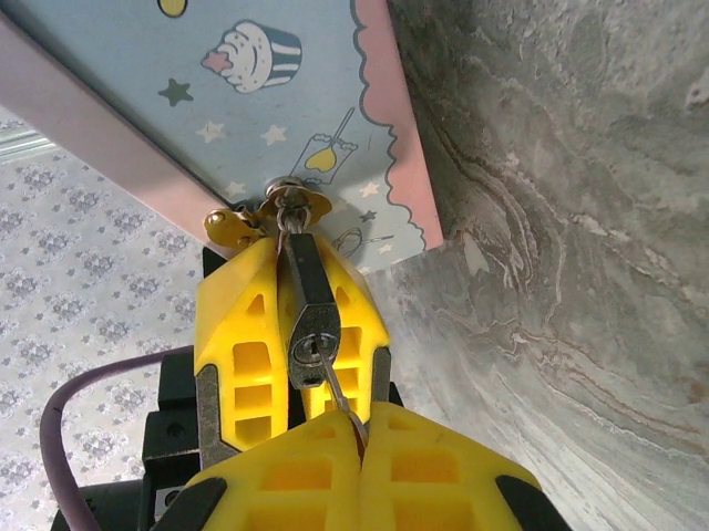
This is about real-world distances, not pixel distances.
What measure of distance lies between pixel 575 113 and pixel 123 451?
81.2 cm

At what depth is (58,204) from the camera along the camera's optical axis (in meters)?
0.740

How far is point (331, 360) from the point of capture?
0.104m

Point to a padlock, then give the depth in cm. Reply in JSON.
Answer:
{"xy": [307, 290], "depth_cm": 9.9}

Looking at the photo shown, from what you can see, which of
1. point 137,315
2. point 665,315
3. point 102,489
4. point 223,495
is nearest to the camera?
point 223,495

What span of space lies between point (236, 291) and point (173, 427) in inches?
2.99

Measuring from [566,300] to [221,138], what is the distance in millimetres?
97

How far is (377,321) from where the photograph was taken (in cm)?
12.5

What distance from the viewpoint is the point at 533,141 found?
0.107 m

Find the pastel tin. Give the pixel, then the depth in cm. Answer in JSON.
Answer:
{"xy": [277, 100], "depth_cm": 9.9}

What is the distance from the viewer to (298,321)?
0.316 feet

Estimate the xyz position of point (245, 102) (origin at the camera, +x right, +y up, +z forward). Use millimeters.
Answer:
(-25, 37, 97)

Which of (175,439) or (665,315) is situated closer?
(665,315)

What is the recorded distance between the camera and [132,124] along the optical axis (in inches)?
3.71

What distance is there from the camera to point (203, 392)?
0.375 ft

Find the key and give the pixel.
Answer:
[336, 387]

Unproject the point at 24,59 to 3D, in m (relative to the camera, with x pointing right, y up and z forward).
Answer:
(-0.059, 0.037, 0.077)

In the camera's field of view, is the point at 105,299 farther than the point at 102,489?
Yes

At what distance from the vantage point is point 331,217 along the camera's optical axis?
0.136 metres

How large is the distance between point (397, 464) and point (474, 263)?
0.115 metres
